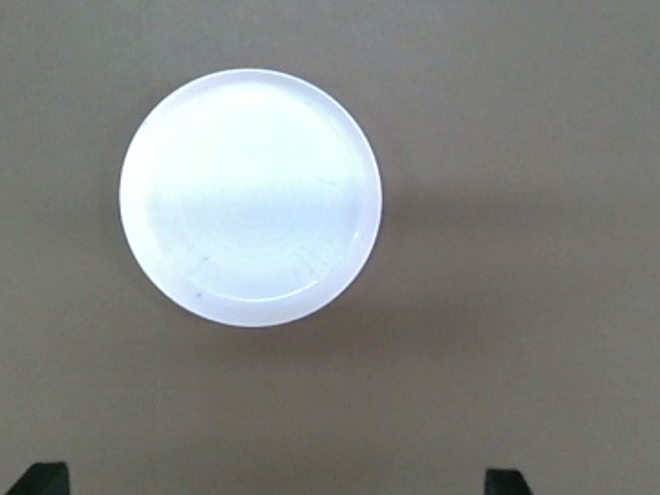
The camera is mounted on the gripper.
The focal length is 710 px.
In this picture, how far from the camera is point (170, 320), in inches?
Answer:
21.1 in
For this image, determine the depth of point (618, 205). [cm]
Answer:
52.6 cm
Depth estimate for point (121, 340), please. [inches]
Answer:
21.2 in
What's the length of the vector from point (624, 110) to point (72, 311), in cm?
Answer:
43.4 cm
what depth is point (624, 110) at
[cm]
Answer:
51.1 cm
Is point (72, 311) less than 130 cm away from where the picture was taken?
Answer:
yes
